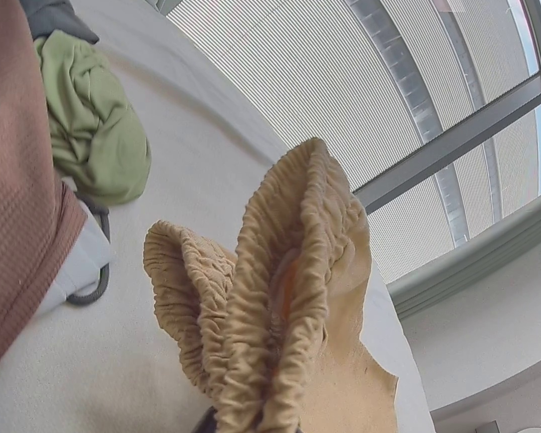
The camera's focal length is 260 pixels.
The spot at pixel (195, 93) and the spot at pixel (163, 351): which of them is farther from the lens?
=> The spot at pixel (195, 93).
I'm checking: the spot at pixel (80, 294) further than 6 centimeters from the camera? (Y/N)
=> Y.
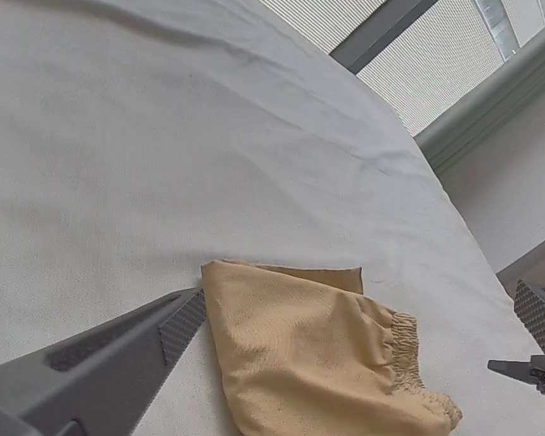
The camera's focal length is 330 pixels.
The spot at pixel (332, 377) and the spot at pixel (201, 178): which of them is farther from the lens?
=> The spot at pixel (201, 178).
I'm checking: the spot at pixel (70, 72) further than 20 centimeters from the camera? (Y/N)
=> Y.
